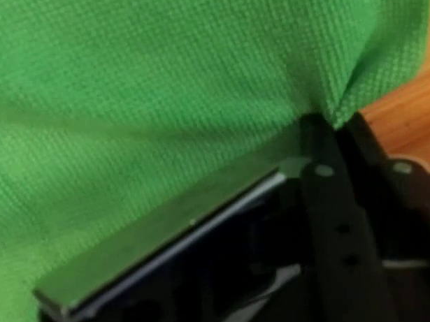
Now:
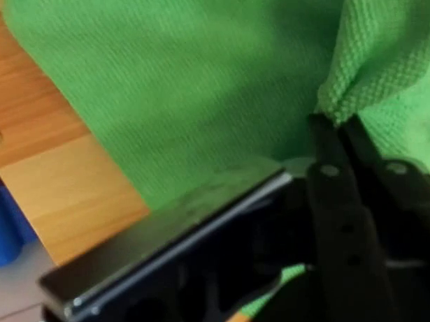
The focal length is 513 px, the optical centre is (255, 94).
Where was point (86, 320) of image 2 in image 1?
on the gripper
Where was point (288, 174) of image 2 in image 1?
on the gripper
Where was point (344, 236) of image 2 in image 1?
on the gripper
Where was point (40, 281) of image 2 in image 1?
on the gripper
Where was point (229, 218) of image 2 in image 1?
on the gripper
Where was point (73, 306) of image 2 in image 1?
on the gripper
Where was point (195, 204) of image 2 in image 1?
on the gripper
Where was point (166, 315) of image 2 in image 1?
on the gripper
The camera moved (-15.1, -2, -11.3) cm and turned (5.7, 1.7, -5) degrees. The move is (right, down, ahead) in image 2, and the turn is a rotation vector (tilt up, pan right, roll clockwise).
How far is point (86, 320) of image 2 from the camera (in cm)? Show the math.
Same point in image 1: it moves with the camera, so can't triangulate
Estimated depth ~ 8.1 cm
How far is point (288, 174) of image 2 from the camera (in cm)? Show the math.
Same point in image 1: it moves with the camera, so can't triangulate
Estimated depth ~ 12.5 cm
